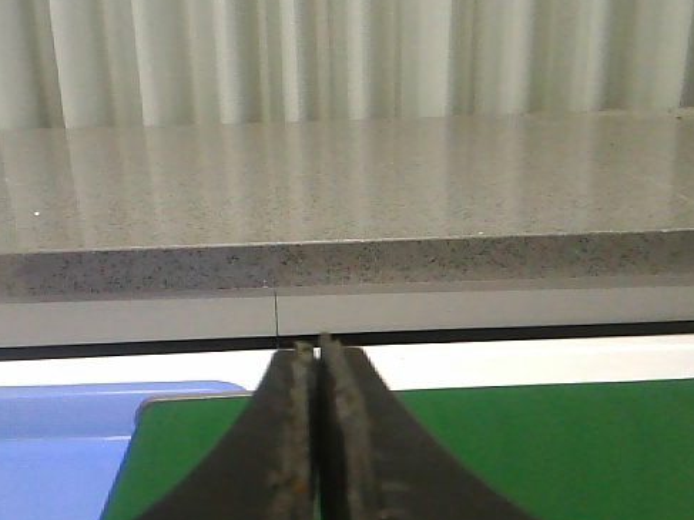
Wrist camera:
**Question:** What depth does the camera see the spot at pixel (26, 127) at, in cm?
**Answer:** around 109.9 centimetres

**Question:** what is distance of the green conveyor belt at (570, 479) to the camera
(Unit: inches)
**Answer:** around 13.0 inches

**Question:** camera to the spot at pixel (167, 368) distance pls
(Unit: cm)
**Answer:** around 56.6 centimetres

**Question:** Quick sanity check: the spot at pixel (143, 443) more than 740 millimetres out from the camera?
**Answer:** nope

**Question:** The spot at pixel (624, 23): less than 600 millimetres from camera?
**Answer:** nope

